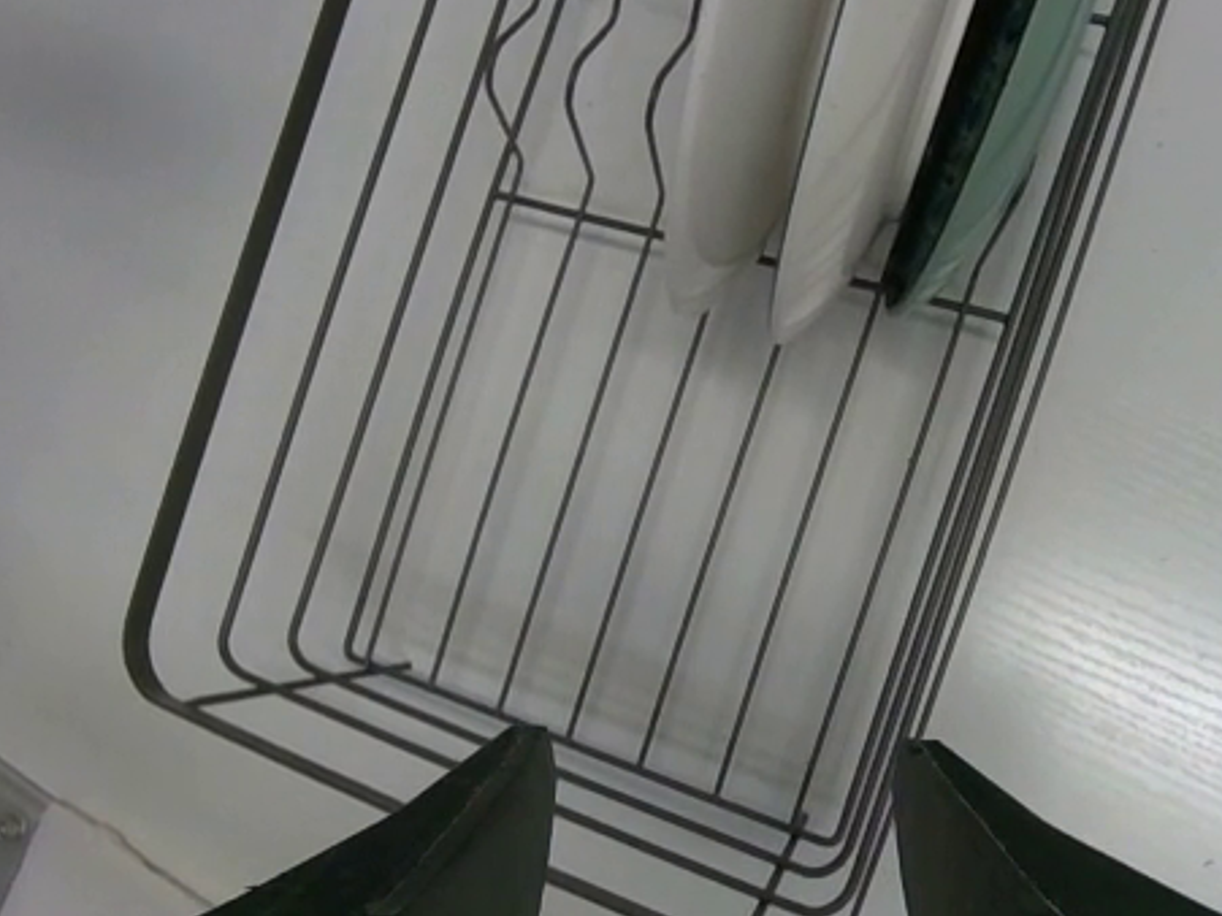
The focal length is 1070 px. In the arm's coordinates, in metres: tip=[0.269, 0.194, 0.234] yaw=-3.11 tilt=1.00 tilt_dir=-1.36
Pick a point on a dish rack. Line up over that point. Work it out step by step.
Dish rack: pixel (483, 494)
Going straight down, the gripper lands at: (903, 747)
Error right in the picture: about -0.165 m
Error up in the picture: about 0.100 m
Picture right, in the arm's axes = (cos(yaw), sin(yaw)) = (cos(-3.11), sin(-3.11)) = (-1.000, -0.032)
Picture up, in the arm's axes = (-sin(yaw), cos(yaw)) = (0.032, -1.000)
Move = error right * picture right + error up * picture up = -0.165 * (-1.000, -0.032) + 0.100 * (0.032, -1.000) = (0.168, -0.095) m
Goal = tip + move = (0.269, 0.194) + (0.168, -0.095) = (0.437, 0.099) m
Distance to move = sqrt(0.168^2 + (-0.095)^2) = 0.193 m
Lined up before moving (within 0.02 m)? 0.193 >= 0.02, so no
